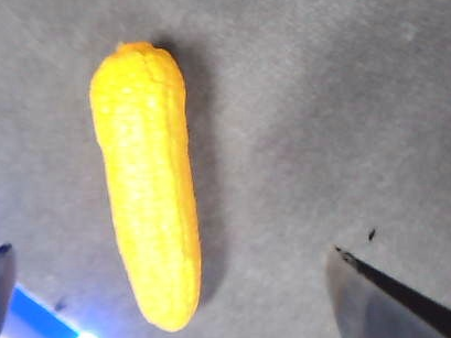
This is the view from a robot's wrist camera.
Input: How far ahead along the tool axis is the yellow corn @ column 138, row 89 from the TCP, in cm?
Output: 9.8
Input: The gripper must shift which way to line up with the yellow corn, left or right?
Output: left
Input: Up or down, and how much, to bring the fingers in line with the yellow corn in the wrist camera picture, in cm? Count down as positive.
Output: -2.4
